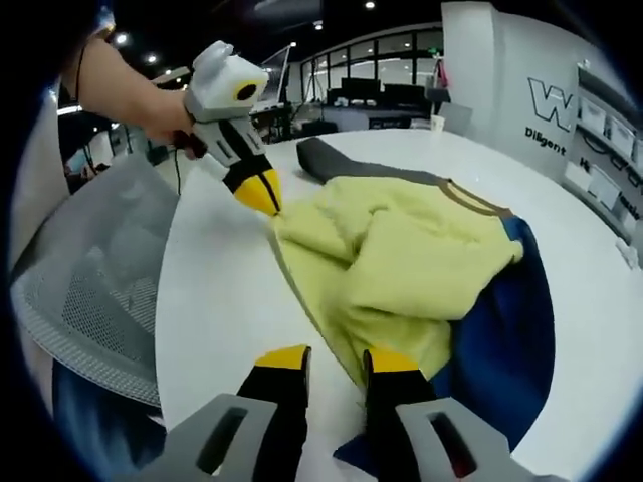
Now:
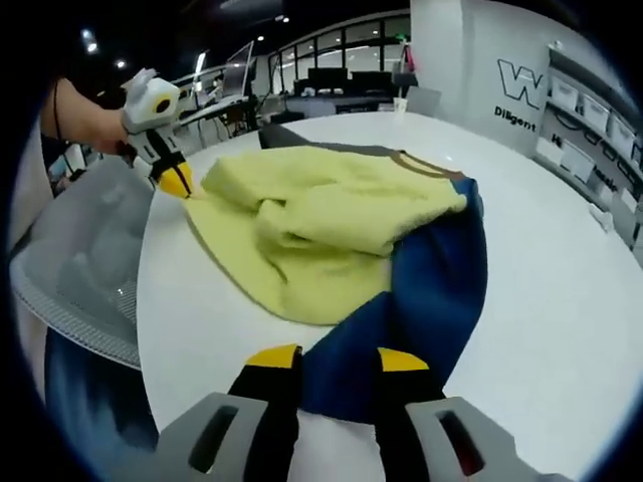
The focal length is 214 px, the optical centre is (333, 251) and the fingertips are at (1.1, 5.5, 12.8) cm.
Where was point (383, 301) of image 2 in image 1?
[447, 376]
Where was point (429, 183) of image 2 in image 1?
[480, 222]
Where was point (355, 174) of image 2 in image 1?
[406, 209]
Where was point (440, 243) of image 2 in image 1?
[499, 301]
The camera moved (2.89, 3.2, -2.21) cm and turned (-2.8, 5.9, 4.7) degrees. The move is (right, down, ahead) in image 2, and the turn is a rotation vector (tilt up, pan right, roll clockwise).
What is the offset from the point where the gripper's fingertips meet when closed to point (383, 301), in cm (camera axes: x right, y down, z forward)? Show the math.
Match in image 1: (447, 376)
Lens distortion: too large to triangulate
Depth ≈ 13.7 cm
Right of the camera = (x − centre x) × depth / focal length = (383 − 333) × 13.7 / 214 = 3.2 cm
Down from the camera = (y − centre y) × depth / focal length = (301 − 251) × 13.7 / 214 = 3.2 cm
From the fingertips = (right, down, depth) − fingertips = (3.2, 3.2, 13.7) − (1.1, 5.5, 12.8) = (2.1, -2.3, 0.9) cm
If I closed now, would that point be between the fingertips? no
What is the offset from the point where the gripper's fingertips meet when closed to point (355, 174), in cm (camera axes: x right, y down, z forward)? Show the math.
Match in image 1: (406, 209)
Lens distortion: too large to triangulate
Depth ≈ 27.6 cm
Right of the camera ≈ 3.0 cm
Down from the camera ≈ -10.5 cm
From the fingertips = (right, down, depth) − fingertips = (3.0, -10.5, 27.6) − (1.1, 5.5, 12.8) = (1.9, -16.0, 14.8) cm
If I closed now, would that point be between the fingertips? no
